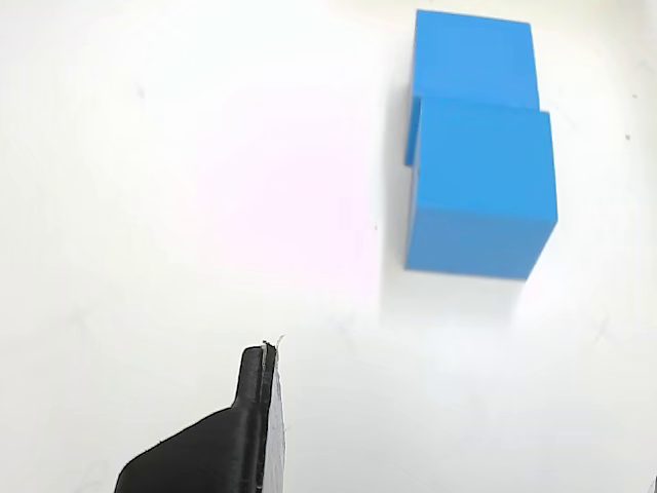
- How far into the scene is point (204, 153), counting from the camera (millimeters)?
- about 313 millimeters
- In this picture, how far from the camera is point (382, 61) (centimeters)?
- about 34 centimeters
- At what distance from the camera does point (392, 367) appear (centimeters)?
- about 27 centimeters
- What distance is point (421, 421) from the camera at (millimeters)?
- about 258 millimeters
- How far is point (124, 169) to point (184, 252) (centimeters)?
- about 5 centimeters
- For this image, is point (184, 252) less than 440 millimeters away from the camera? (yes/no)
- yes
